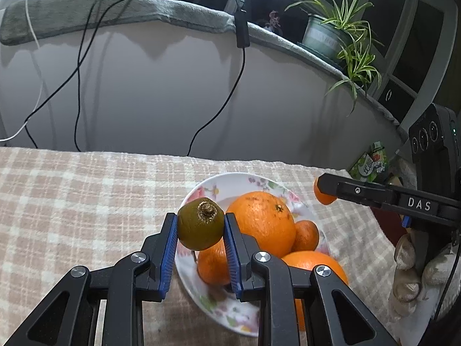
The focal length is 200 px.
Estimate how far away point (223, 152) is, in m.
0.499
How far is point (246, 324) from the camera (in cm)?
11.8
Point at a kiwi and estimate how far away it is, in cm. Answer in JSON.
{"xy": [200, 228], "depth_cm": 11.0}
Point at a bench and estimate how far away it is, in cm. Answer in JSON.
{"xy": [40, 211], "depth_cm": 15.4}
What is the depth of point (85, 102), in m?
0.333
